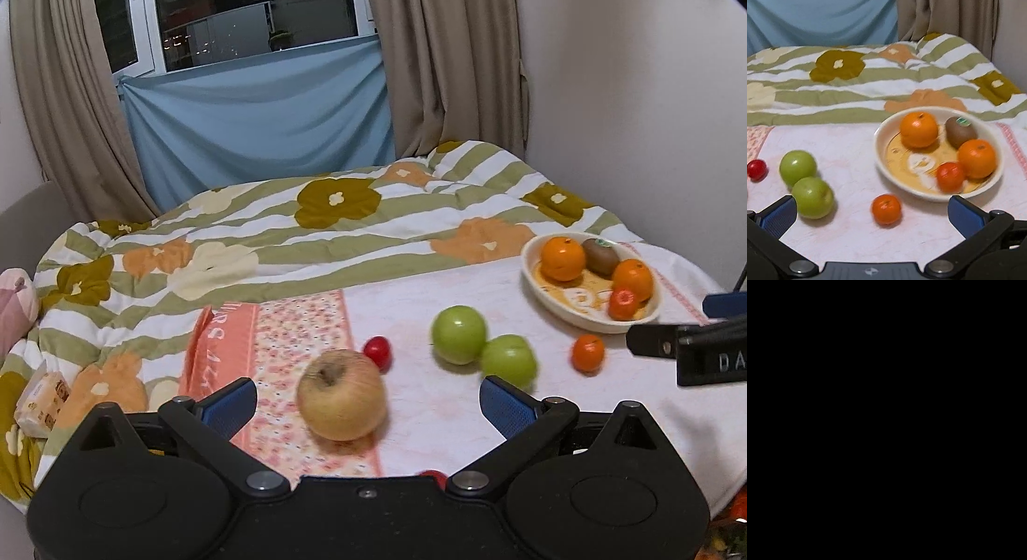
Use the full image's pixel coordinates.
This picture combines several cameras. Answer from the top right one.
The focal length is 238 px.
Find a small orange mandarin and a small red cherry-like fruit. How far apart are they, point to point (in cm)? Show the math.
Small orange mandarin: at (887, 208), depth ≈ 26.9 cm
Small red cherry-like fruit: at (757, 169), depth ≈ 33.7 cm
Gap across the image ≈ 19.8 cm
Depth gap = 33.7 - 26.9 = 6.8 cm
Straight-line distance = √(gap across the image² + depth gap²) = √(19.8² + 6.8²) = 20.9 cm
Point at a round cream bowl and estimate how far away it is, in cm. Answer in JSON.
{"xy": [938, 196], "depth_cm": 26.6}
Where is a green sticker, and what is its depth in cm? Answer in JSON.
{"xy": [962, 121], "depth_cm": 35.8}
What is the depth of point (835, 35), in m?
1.47
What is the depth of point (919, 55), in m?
1.20
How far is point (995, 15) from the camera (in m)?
1.17
